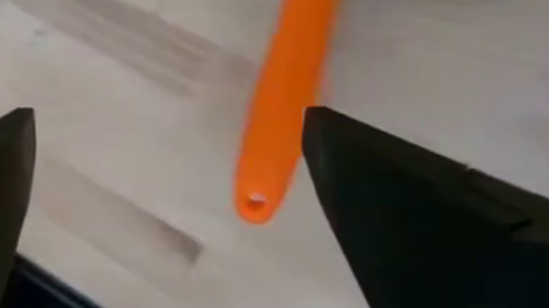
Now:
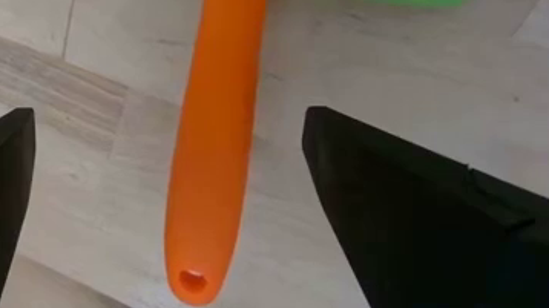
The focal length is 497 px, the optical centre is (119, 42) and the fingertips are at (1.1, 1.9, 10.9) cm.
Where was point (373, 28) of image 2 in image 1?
[431, 10]
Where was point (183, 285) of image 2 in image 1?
[246, 206]
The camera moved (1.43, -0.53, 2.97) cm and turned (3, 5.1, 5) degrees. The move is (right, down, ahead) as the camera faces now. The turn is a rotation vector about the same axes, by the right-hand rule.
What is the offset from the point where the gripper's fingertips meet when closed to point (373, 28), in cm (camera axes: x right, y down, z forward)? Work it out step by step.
Match in image 1: (431, 10)
Lens distortion: small
With the camera's turn undone = (431, 10) rotated by (-3, -5.1, -5) degrees = (369, 13)
Disparity in y = 13 - 28 = -15 px
Pixels from centre = 13 - 42 = -29 px
Depth = (focal length * move down - pixels from centre * move ahead) / disparity = (497 * (-0.53) - (-29) * 2.97) / (-15) = (-263.41 - (-86.13)) / (-15) = -177.28 / (-15) = 11.8 cm
Right of the camera = (x - centre x) * depth / focal length = (373 - 119) * 11.8 / 497 = 6.0 cm
Down from the camera = (y - centre y) * depth / focal length = (28 - 42) * 11.8 / 497 = -0.3 cm
Offset = (right, down, depth) - fingertips = (6.0, -0.3, 11.8) - (1.1, 1.9, 10.9) = (4.9, -2.2, 0.9) cm
Would the fingertips close on that exact spot? no
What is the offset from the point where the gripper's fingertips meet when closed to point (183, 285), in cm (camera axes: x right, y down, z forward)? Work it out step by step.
Match in image 1: (246, 206)
Lens distortion: small
With the camera's turn undone = (246, 206) rotated by (-3, -5.1, -5) degrees = (217, 222)
Disparity in y = 222 - 285 = -63 px
Pixels from centre = 222 - 42 = 180 px
Depth = (focal length * move down - pixels from centre * move ahead) / disparity = (497 * (-0.53) - 180 * 2.97) / (-63) = (-263.41 - 534.6) / (-63) = -798.01 / (-63) = 12.7 cm
Right of the camera = (x - centre x) * depth / focal length = (183 - 119) * 12.7 / 497 = 1.6 cm
Down from the camera = (y - centre y) * depth / focal length = (285 - 42) * 12.7 / 497 = 6.2 cm
Offset = (right, down, depth) - fingertips = (1.6, 6.2, 12.7) - (1.1, 1.9, 10.9) = (0.5, 4.3, 1.8) cm
Would the fingertips close on that exact spot? no
